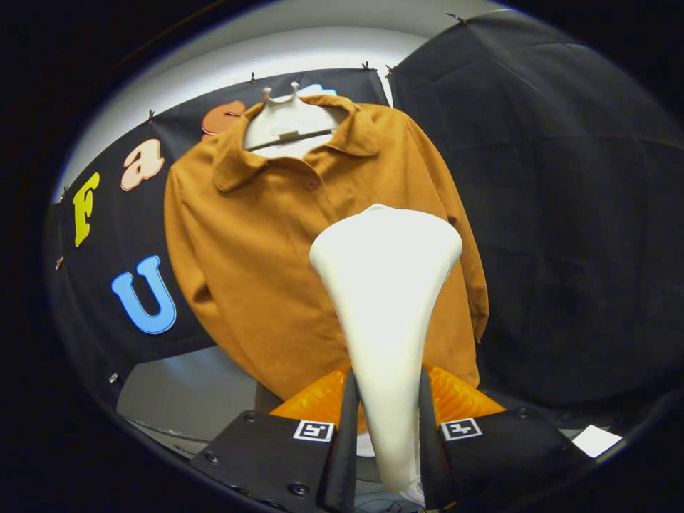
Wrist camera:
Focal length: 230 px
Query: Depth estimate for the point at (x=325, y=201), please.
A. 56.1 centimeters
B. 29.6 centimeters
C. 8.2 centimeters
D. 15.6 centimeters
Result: B
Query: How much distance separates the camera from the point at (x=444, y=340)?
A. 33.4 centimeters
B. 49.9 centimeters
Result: A
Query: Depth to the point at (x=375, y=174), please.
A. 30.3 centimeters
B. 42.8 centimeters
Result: A
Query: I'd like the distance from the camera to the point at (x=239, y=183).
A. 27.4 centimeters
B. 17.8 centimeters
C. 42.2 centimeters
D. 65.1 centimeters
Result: A
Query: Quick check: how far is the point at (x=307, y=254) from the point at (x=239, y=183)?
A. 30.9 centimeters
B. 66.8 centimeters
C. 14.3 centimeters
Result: C
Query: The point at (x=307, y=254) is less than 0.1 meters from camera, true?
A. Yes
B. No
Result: B
